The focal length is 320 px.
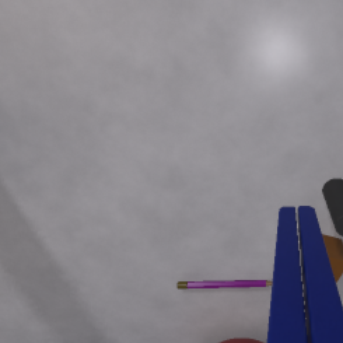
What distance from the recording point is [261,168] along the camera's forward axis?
35.6cm

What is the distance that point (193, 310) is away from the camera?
0.502m

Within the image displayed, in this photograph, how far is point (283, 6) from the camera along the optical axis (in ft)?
0.885

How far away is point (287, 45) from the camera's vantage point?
284mm

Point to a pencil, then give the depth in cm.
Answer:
[223, 284], 45.0 cm
